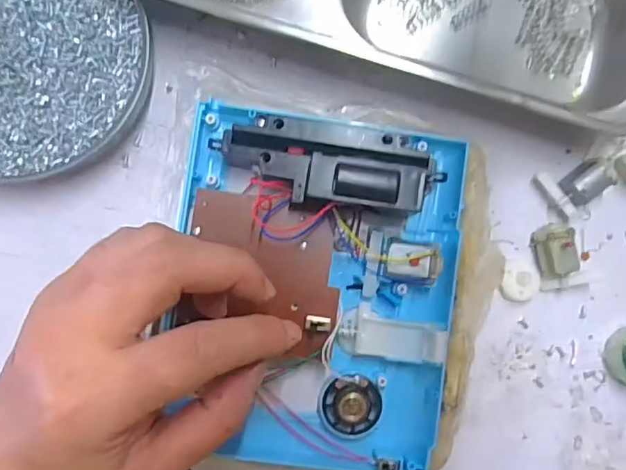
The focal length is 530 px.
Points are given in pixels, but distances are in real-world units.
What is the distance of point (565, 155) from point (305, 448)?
212 mm

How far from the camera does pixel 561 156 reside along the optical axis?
29.4 cm

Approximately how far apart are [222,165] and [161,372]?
117mm

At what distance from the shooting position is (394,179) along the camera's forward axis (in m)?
0.223

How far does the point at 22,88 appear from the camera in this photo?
285 mm

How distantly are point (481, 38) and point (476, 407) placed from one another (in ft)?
0.675

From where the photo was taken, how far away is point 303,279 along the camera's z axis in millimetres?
252

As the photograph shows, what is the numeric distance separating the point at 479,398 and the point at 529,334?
0.045m

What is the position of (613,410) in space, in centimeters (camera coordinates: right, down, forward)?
(16.8, 9.8, 28.6)

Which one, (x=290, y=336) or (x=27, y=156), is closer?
(x=290, y=336)

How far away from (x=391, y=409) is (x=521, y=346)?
8.9 centimetres

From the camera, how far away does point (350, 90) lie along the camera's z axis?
292mm

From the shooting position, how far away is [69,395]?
169 millimetres

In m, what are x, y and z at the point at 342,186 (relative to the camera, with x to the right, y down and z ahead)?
(0.013, -0.020, 0.222)

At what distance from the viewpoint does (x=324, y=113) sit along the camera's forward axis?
26.1 centimetres

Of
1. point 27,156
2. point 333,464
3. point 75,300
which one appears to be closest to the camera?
point 75,300

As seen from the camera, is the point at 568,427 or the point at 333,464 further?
the point at 568,427

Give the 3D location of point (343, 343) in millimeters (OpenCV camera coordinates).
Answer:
(15, 54, 257)

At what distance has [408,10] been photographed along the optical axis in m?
0.293

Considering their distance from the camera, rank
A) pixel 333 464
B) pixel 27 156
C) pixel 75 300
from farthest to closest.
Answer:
pixel 27 156 → pixel 333 464 → pixel 75 300

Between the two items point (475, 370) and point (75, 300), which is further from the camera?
point (475, 370)

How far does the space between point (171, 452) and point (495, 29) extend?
0.268 m

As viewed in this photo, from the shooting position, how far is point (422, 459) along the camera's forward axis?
0.243 meters
